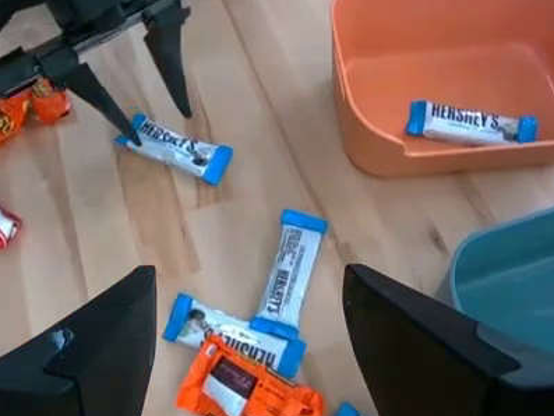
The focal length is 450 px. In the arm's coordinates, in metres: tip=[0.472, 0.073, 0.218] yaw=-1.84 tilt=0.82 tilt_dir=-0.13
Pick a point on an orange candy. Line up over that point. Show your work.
Orange candy: pixel (267, 409)
Spot straight below the gripper: (283, 380)
Gap right in the image ~ -0.011 m
Gap up in the image ~ -0.017 m
Image right, in the arm's axes = (cos(yaw), sin(yaw)) = (cos(-1.84), sin(-1.84)) = (-0.266, -0.964)
Image up, in the arm's axes = (-sin(yaw), cos(yaw)) = (0.964, -0.266)
Move = gap right * image right + gap up * image up = -0.011 * (-0.266, -0.964) + (-0.017) * (0.964, -0.266) = (-0.013, 0.015) m
Target = tip + move = (0.472, 0.073) + (-0.013, 0.015) = (0.459, 0.088) m
Length of the move = sqrt((-0.013)**2 + 0.015**2) = 0.01985 m
Lined up to begin with (within 0.02 m)? 0.01985 < 0.02, so yes
